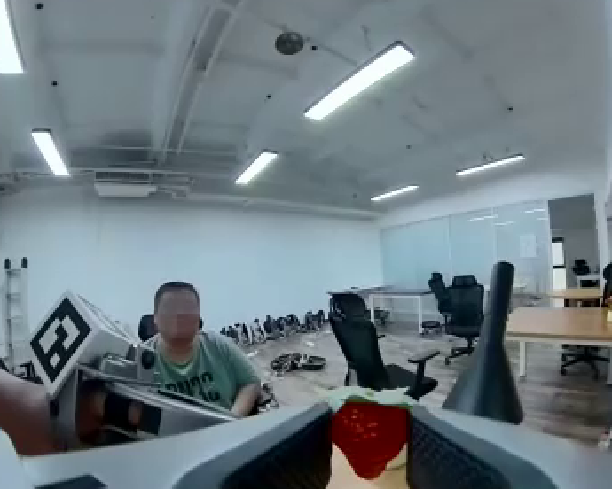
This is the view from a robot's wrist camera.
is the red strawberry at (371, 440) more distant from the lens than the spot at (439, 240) no
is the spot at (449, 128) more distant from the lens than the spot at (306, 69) yes
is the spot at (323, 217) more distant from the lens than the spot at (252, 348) yes
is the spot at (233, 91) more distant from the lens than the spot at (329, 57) yes
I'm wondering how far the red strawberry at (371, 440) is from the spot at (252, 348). 505 cm
